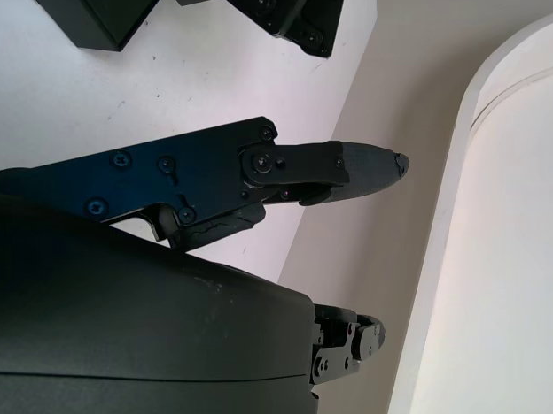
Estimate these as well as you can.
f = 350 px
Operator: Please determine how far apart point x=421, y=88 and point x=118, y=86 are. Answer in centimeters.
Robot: Approx. 74.0 centimeters.
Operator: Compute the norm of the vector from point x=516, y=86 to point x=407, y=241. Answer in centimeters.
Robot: Approx. 46.0 centimeters.
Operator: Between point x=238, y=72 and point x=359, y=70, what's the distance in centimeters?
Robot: Approx. 56.5 centimeters.
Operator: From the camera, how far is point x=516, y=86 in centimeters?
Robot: Approx. 78.0 centimeters.
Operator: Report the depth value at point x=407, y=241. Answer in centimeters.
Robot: Approx. 69.5 centimeters.
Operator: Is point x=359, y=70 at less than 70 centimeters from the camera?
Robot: No.
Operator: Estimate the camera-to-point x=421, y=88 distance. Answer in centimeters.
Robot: Approx. 81.3 centimeters.
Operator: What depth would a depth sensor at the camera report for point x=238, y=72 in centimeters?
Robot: Approx. 41.7 centimeters.
